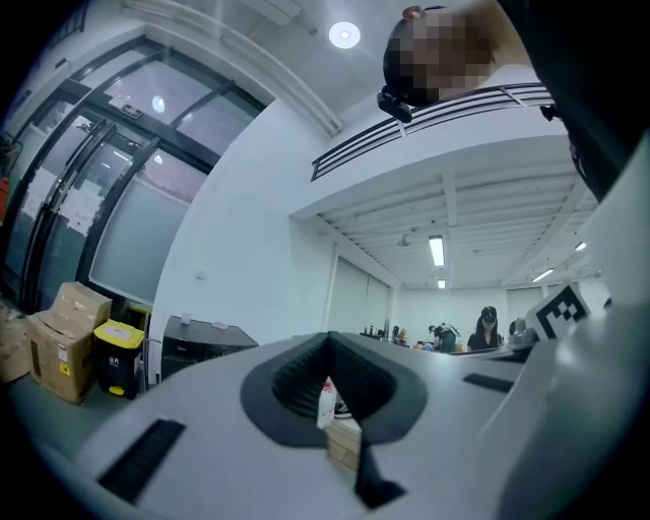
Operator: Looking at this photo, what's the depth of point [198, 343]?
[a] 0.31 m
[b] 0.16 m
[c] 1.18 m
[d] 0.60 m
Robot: d
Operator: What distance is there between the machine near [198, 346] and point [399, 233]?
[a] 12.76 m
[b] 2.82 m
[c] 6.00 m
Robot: b
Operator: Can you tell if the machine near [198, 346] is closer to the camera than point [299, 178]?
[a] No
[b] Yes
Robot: b
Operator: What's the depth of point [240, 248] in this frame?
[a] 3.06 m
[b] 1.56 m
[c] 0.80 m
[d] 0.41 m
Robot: b
